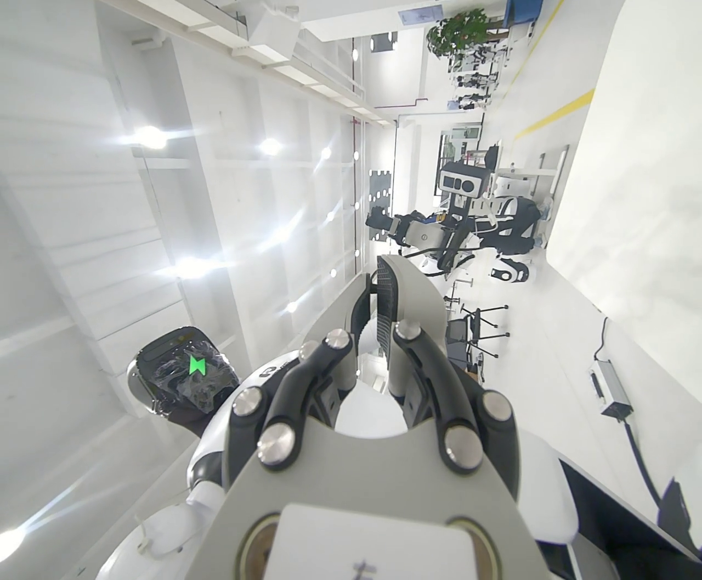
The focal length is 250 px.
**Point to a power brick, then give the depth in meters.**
column 609, row 392, 1.24 metres

